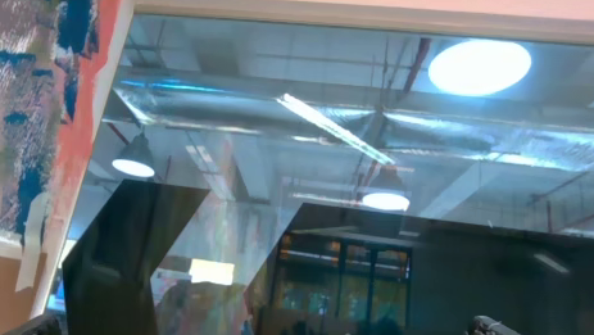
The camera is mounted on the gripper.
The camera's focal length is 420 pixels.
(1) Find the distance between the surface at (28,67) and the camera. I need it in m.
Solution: approximately 0.733 m
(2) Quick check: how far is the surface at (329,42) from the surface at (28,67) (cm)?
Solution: approximately 63.9 cm
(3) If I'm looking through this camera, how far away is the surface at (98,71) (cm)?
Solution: approximately 96.4 cm
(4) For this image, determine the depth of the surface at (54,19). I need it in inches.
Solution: approximately 31.1 in
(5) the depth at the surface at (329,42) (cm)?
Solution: approximately 100.8 cm
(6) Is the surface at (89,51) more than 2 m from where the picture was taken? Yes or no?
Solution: no
